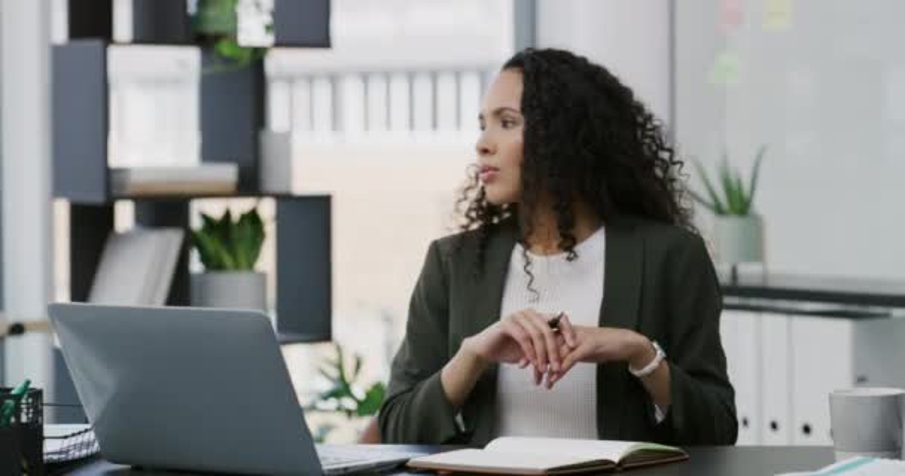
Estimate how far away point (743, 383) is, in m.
6.764
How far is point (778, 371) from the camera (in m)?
6.616
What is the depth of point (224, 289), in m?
6.248
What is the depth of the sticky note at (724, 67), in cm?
763.3
